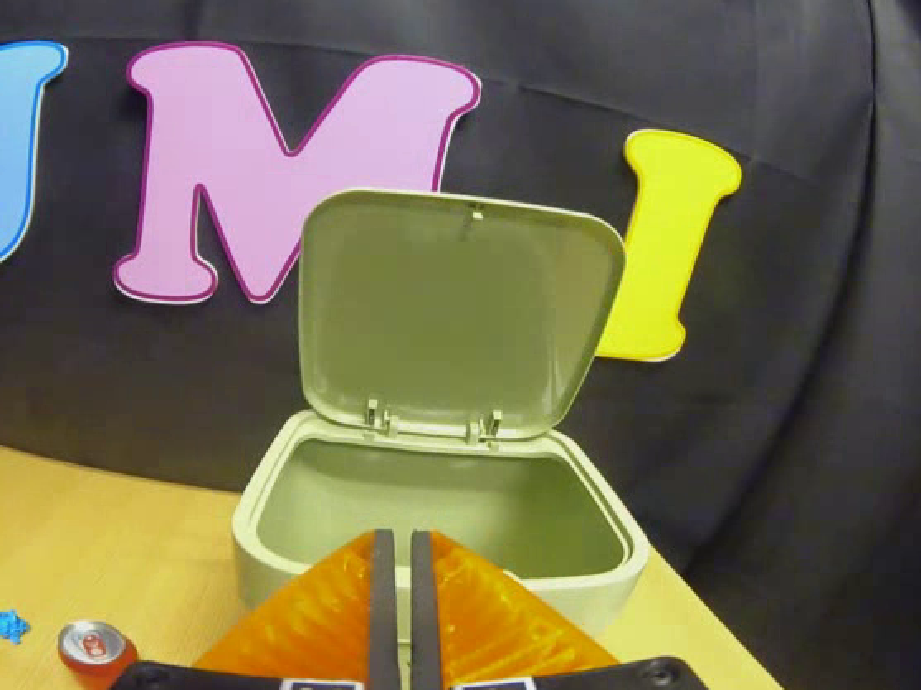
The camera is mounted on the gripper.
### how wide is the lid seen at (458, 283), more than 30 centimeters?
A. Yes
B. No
B

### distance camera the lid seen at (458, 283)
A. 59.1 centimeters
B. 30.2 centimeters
B

